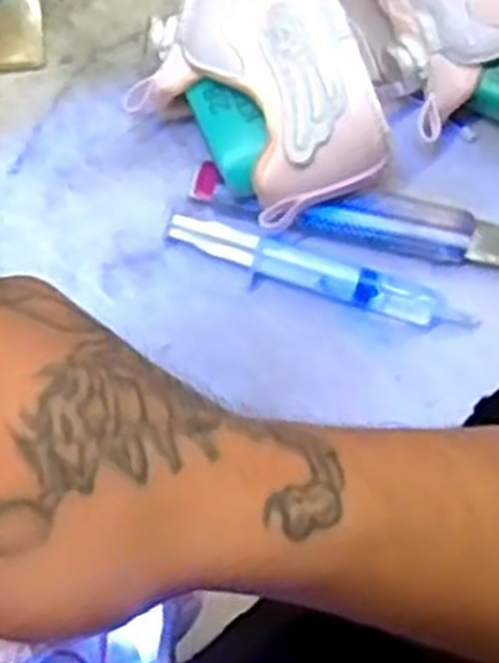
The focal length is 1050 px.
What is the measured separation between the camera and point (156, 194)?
1.581ft

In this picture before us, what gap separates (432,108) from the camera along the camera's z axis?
46.4cm

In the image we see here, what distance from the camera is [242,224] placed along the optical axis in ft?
1.551

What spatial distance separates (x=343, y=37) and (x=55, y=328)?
22.5cm

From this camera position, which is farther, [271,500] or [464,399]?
[464,399]

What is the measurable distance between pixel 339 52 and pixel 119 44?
0.414 feet

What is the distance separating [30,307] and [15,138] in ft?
0.810

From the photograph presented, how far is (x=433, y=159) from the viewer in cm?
48.5

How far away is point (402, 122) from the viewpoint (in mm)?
483

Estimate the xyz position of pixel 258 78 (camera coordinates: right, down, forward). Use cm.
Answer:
(0.4, -10.5, 42.9)

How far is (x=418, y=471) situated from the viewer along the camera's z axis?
0.269 m

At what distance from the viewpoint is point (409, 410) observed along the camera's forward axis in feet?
1.513

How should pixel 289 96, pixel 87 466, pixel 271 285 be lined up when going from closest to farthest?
pixel 87 466 → pixel 289 96 → pixel 271 285

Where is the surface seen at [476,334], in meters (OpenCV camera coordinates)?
(0.100, 0.001, 0.467)

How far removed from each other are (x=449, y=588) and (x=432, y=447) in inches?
1.40

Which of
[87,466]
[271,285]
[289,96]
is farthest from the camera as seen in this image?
[271,285]

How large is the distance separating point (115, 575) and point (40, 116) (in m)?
0.301

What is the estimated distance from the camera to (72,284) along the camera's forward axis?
0.477 m

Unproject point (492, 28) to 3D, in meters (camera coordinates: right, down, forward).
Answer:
(0.104, -0.130, 0.444)

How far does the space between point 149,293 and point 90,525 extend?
241 millimetres

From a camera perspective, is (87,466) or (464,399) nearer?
(87,466)

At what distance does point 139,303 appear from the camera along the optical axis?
47.2 cm

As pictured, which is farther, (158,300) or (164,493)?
(158,300)
